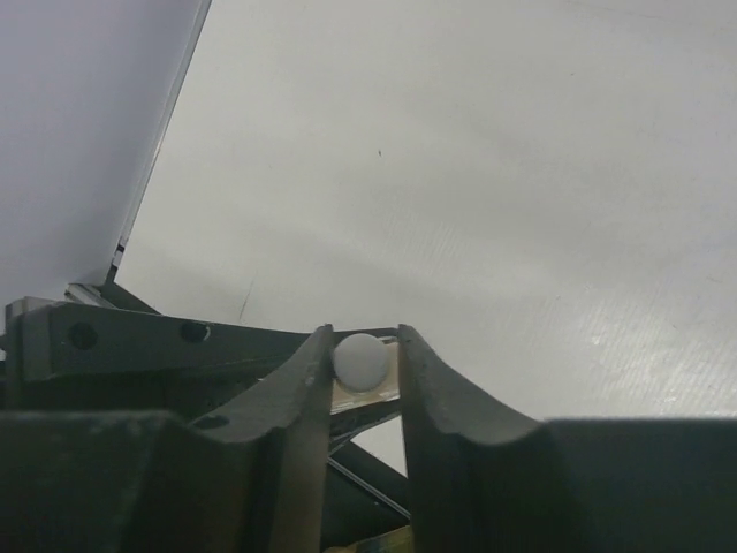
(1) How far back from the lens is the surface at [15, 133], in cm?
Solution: 49
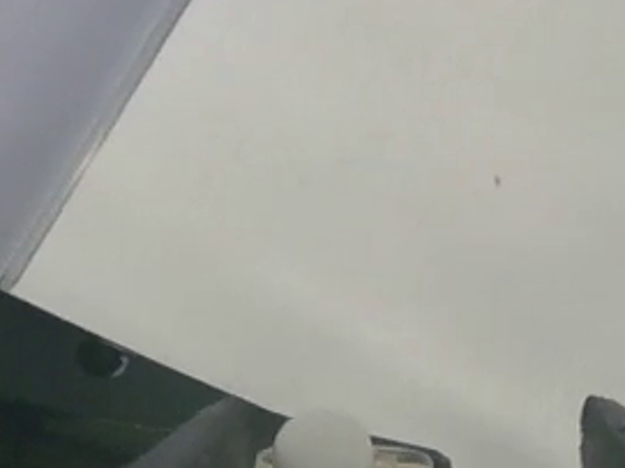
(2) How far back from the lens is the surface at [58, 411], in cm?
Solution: 17
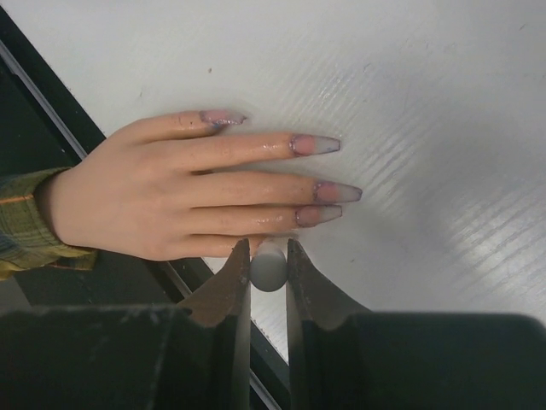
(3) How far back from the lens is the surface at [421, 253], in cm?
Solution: 16
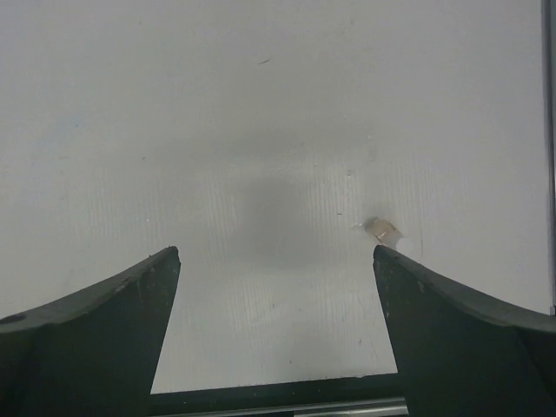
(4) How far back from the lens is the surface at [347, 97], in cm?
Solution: 35
